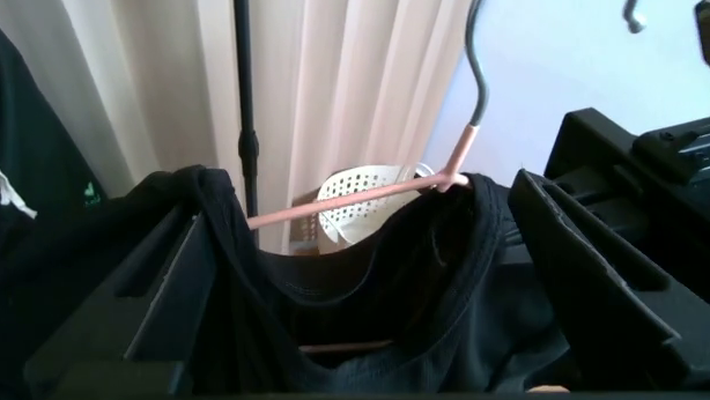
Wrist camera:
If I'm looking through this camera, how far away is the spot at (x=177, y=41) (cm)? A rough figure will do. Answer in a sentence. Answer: It's 65cm away.
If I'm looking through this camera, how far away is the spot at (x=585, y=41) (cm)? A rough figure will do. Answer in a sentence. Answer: It's 114cm away.
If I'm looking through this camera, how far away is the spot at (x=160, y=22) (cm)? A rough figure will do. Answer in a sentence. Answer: It's 62cm away.
